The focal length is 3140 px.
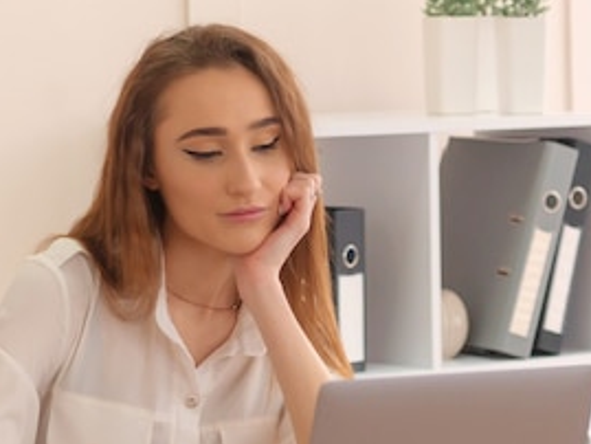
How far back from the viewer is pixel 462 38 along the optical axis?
5569 mm

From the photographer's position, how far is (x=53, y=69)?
5.28 metres

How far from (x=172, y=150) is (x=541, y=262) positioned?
1860 millimetres

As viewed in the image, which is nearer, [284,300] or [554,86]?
[284,300]

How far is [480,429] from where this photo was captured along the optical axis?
2.83 metres

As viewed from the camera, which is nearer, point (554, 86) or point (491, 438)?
point (491, 438)

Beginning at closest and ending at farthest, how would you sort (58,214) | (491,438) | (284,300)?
(491,438)
(284,300)
(58,214)

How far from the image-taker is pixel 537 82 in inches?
220

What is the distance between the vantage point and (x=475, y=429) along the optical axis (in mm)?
2820

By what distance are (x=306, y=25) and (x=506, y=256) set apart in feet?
1.84

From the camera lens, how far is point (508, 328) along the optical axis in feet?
18.0

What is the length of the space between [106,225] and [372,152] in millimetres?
1766

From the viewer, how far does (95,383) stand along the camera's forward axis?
12.1 ft

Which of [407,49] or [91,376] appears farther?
[407,49]

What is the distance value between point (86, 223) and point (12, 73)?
1.49m

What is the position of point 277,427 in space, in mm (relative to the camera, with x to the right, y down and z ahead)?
(-21, 247, 3773)

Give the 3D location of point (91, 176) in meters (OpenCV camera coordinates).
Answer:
(-0.35, -0.08, 5.36)

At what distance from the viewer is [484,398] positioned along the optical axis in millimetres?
2821

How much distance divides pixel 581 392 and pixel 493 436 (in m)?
0.10

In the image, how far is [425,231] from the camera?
5.32 meters

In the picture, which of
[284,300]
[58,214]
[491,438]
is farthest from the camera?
[58,214]

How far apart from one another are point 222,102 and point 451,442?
1015mm

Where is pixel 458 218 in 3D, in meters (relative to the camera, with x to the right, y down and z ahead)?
(0.29, -0.01, 5.65)
